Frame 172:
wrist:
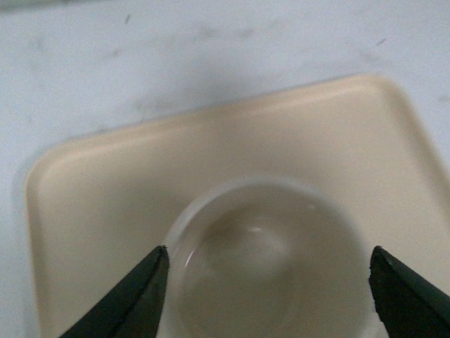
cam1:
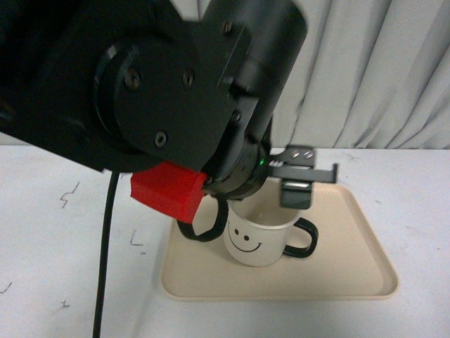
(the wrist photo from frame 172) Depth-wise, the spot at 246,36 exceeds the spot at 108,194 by 7 cm.
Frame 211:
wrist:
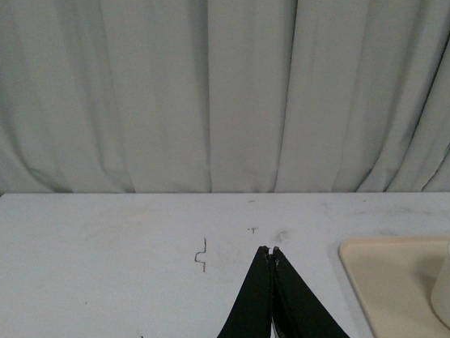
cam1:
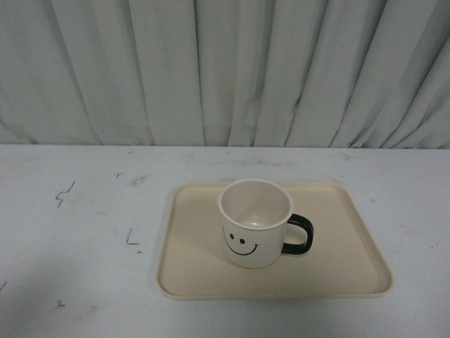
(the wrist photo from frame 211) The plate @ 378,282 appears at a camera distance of 42 cm.
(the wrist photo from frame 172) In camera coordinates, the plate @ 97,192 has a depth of 23 cm.
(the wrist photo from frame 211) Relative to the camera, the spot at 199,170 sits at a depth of 58 cm.
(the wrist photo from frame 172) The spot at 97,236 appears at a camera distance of 22 cm.
